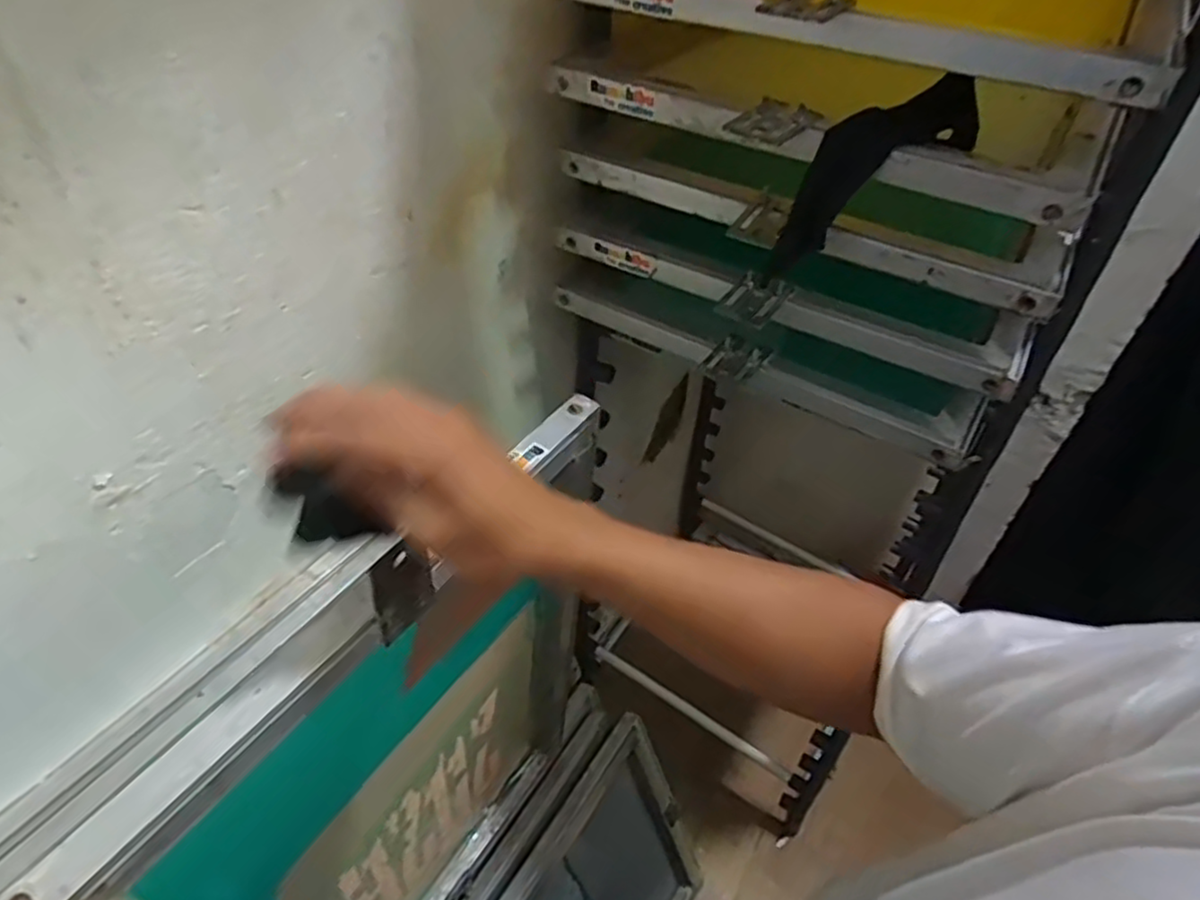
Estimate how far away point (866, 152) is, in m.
0.550
